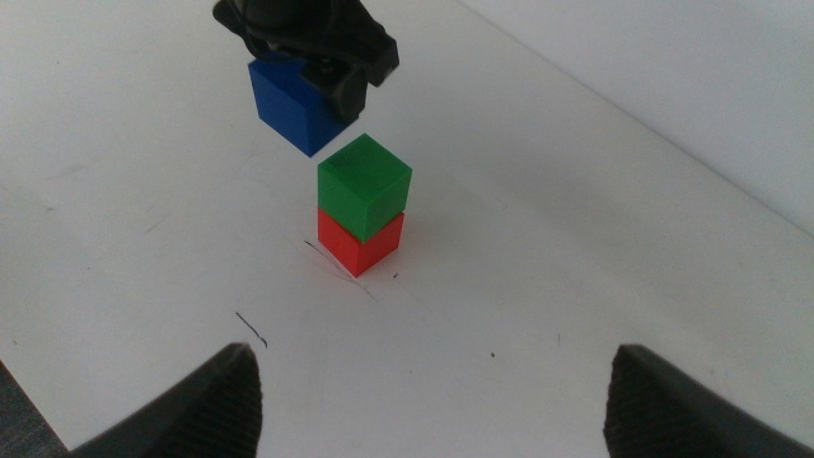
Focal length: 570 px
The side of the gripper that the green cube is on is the left.
